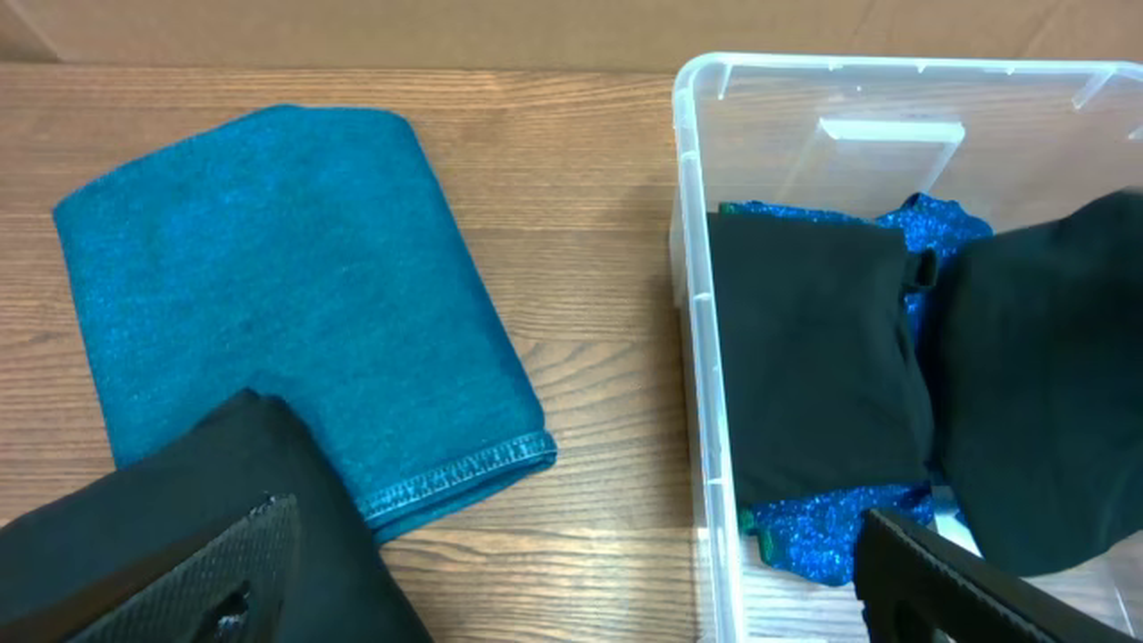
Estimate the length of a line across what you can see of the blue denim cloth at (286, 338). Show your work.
True size ≈ 22.5 cm
Edges: (105, 418), (470, 259)
Size in the image = sqrt((470 - 105)^2 + (418 - 259)^2) = 398 px
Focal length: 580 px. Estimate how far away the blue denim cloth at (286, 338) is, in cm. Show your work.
Distance = focal length * true size / size in the image = 580 * 22.5 / 398 = 32.8 cm
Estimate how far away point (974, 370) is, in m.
0.295
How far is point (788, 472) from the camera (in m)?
0.297
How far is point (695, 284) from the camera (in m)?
0.261
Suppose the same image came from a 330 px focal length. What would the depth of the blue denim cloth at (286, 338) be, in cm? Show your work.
Distance = focal length * true size / size in the image = 330 * 22.5 / 398 = 18.7 cm
